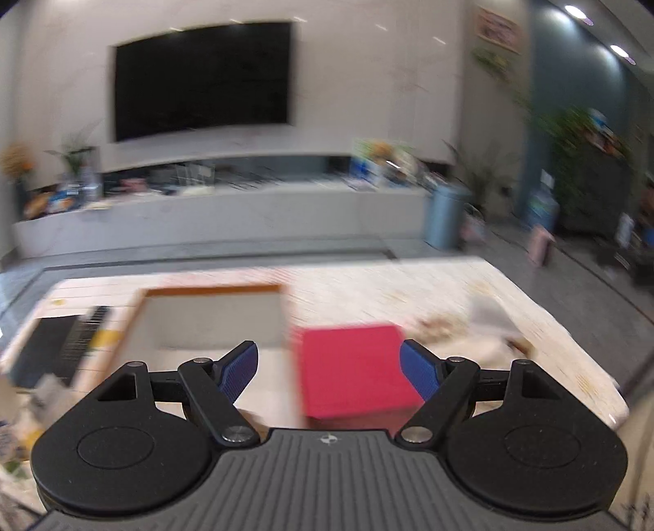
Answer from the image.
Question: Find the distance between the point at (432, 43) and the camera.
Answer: About 1.53 m

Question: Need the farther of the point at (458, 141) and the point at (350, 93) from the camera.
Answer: The point at (458, 141)

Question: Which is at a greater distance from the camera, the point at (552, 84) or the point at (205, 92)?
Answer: The point at (552, 84)

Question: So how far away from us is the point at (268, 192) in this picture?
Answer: About 1.64 m

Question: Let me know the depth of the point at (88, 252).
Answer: About 1.55 m

